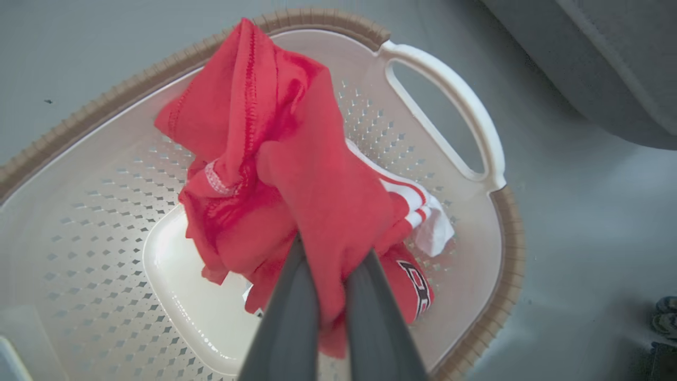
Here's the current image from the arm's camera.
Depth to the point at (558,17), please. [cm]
24.7cm
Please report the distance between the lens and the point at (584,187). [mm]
326mm
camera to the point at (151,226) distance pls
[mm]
249mm
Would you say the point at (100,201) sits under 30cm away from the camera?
yes
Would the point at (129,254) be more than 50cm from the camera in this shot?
no
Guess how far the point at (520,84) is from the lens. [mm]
343mm
